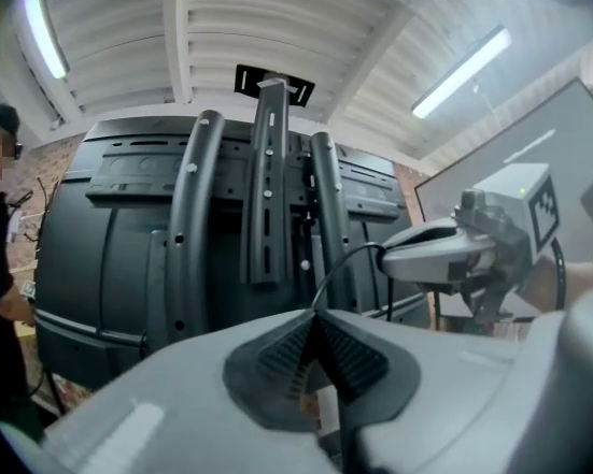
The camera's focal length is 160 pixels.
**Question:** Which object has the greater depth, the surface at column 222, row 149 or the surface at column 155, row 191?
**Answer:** the surface at column 222, row 149

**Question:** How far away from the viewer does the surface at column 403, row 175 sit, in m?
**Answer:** 1.567m

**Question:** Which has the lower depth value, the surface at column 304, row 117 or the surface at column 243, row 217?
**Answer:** the surface at column 243, row 217

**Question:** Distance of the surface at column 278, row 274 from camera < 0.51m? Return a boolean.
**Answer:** true

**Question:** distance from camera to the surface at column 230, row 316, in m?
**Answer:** 0.234m

